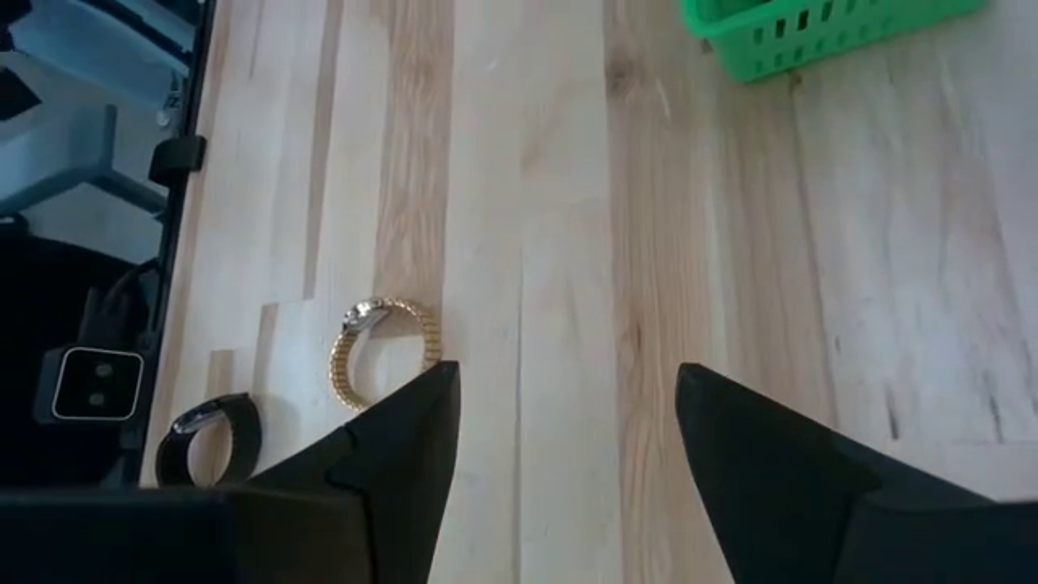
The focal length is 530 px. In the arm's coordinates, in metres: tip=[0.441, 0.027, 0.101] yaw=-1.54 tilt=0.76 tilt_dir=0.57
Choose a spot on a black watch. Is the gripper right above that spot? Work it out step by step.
Black watch: pixel (213, 442)
Going straight down, the gripper lands at: (670, 412)
Error right in the image ≈ -0.271 m
Error up in the image ≈ -0.012 m
Image right, in the arm's axes = (cos(yaw), sin(yaw)) = (cos(-1.54), sin(-1.54)) = (0.031, -1.000)
Image up, in the arm's axes = (-sin(yaw), cos(yaw)) = (1.000, 0.031)
Move = error right × image right + error up × image up = -0.271 × (0.031, -1.000) + (-0.012) × (1.000, 0.031) = (-0.020, 0.271) m
Goal = tip + move = (0.441, 0.027) + (-0.020, 0.271) = (0.421, 0.298) m
Length of the move = √((-0.020)² + 0.271²) = 0.272 m
Lined up (within 0.02 m)? 0.272 ≥ 0.02, so no
